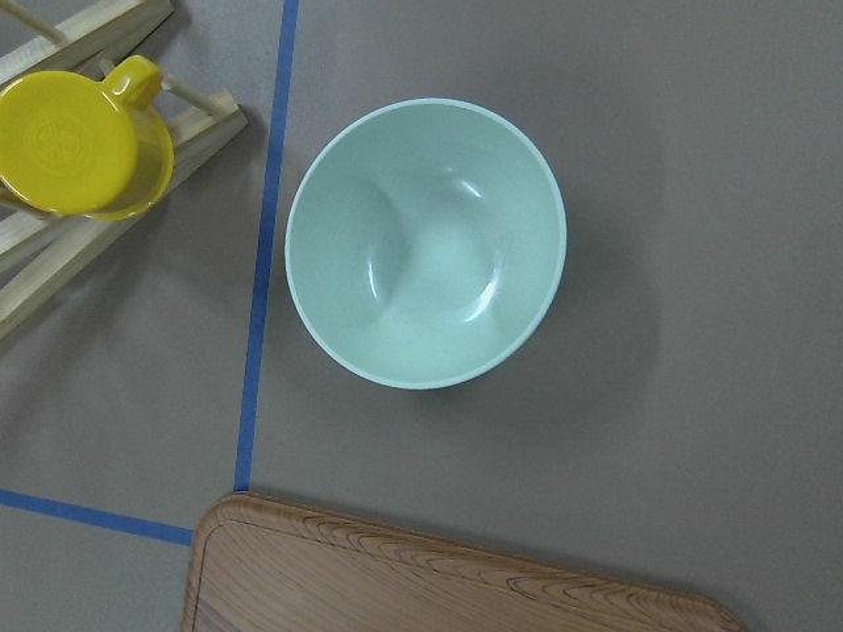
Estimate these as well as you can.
Q1. Set the gripper width for the pale-green bowl: how wide is it? Reply in plain English.
A1. Roughly 0.134 meters.

Q2. the depth at the yellow cup? Reply in plain English.
A2. Looks like 0.291 meters.

